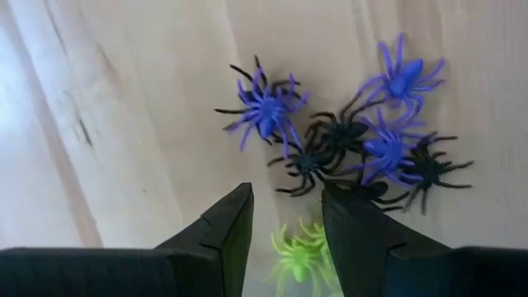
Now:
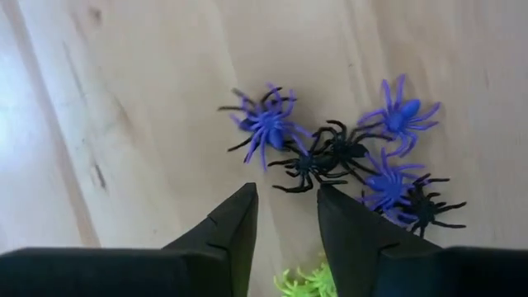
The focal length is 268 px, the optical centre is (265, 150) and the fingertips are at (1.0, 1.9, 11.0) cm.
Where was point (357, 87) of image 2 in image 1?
[365, 39]
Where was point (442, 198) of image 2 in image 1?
[448, 157]
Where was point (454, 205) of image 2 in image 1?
[460, 165]
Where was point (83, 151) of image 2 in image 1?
[66, 104]
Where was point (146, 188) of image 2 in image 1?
[135, 146]
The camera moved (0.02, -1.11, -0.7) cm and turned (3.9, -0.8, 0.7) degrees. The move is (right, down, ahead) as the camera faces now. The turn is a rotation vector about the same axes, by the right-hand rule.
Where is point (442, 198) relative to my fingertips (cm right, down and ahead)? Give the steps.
Match in image 1: (448, 157)
Lens distortion: small
Corrected for the turn = (448, 157) rotated by (-3.9, 0.8, -0.7) degrees = (454, 173)
Shift in y = 173 - 198 = -25 px
Pixels from centre = 173 - 150 = 23 px
Depth = (focal length · move down - pixels from centre · move ahead) / shift = (268 · (-1.11) - 23 · (-0.7)) / (-25) = (-297.48 - (-16.1)) / (-25) = -281.38 / (-25) = 11.3 cm
Right of the camera = (x - centre x) · depth / focal length = (442 - 265) · 11.3 / 268 = 7.5 cm
Down from the camera = (y - centre y) · depth / focal length = (198 - 150) · 11.3 / 268 = 2.0 cm
From the fingertips = (right, down, depth) - fingertips = (7.5, 2.0, 11.3) - (1.0, 1.9, 11.0) = (6.5, 0.1, 0.3) cm
If I closed now, would that point be between the fingertips? no
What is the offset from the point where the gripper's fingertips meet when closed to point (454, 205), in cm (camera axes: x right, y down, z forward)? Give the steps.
Match in image 1: (460, 165)
Lens distortion: small
Corrected for the turn = (460, 165) rotated by (-3.9, 0.8, -0.7) degrees = (467, 181)
Shift in y = 181 - 205 = -24 px
Pixels from centre = 181 - 150 = 31 px
Depth = (focal length · move down - pixels from centre · move ahead) / shift = (268 · (-1.11) - 31 · (-0.7)) / (-24) = (-297.48 - (-21.7)) / (-24) = -275.78 / (-24) = 11.5 cm
Right of the camera = (x - centre x) · depth / focal length = (454 - 265) · 11.5 / 268 = 8.1 cm
Down from the camera = (y - centre y) · depth / focal length = (205 - 150) · 11.5 / 268 = 2.4 cm
From the fingertips = (right, down, depth) - fingertips = (8.1, 2.4, 11.5) - (1.0, 1.9, 11.0) = (7.1, 0.5, 0.5) cm
If I closed now, would that point be between the fingertips? no
